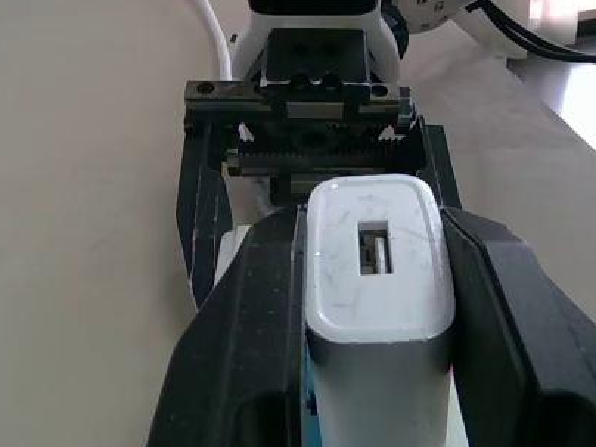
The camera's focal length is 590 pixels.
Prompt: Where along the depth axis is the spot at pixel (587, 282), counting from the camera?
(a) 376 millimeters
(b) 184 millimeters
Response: b

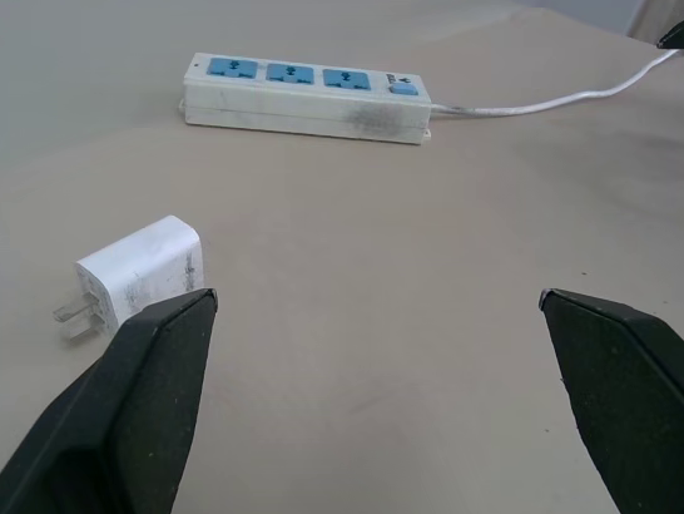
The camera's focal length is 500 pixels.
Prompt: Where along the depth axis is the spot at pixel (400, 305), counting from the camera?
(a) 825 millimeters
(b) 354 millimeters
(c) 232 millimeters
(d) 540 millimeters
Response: c

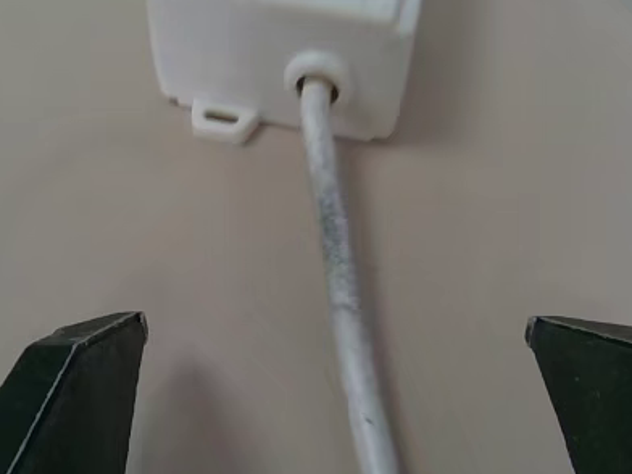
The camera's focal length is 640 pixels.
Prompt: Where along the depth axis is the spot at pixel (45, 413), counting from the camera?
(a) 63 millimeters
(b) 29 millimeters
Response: a

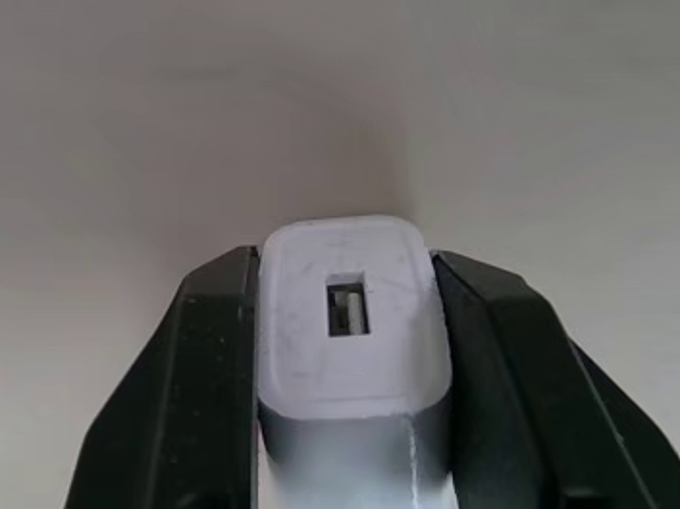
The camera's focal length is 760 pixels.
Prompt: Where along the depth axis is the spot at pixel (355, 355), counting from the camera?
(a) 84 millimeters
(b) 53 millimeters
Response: a

